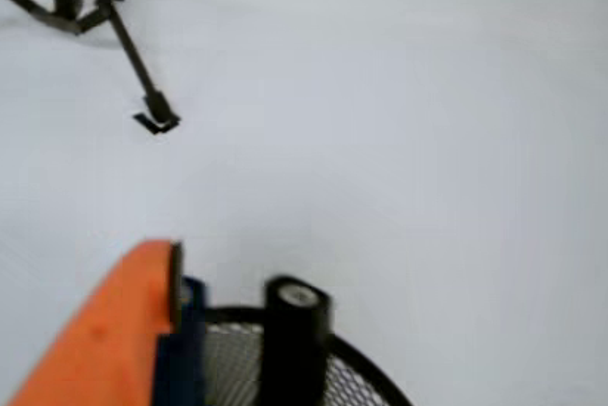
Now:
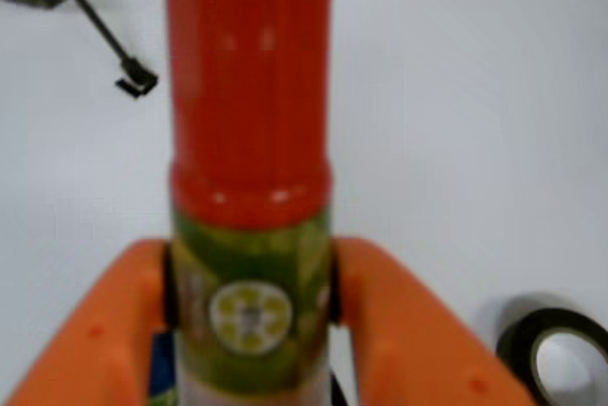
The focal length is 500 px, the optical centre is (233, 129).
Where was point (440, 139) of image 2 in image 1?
[471, 231]
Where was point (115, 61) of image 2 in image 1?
[139, 94]
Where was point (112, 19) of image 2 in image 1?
[144, 56]
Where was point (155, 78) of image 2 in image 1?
[177, 120]
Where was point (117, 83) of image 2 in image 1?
[136, 116]
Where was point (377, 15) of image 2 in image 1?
[404, 103]
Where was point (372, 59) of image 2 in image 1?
[400, 142]
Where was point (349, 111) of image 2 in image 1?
[376, 187]
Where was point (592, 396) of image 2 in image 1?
out of view
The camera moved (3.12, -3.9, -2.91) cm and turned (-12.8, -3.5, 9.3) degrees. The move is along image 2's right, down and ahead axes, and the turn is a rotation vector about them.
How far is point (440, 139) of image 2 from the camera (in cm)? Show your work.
Match in image 1: (471, 231)
Lens distortion: small
With the camera's turn undone = (471, 231) rotated by (12.8, 3.5, -9.3) degrees = (511, 77)
Disparity in x = 511 − 440 = 71 px
Pixels from centre = 511 − 233 = 278 px
Depth = (focal length × move right − pixels from centre × move ahead) / disparity = (500 × 3.12 − 278 × (-2.91)) / 71 = (1560 − (-808.98)) / 71 = 2368.98 / 71 = 33.4 cm
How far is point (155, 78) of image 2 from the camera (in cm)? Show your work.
Match in image 1: (177, 120)
Lens distortion: small
With the camera's turn undone = (177, 120) rotated by (12.8, 3.5, -9.3) degrees = (197, 14)
Disparity in y = 14 − 78 = -64 px
Pixels from centre = 14 − 129 = -115 px
Depth = (focal length × move down − pixels from centre × move ahead) / disparity = (500 × (-3.9) − (-115) × (-2.91)) / (-64) = (-1950 − 334.65) / (-64) = -2284.65 / (-64) = 35.7 cm
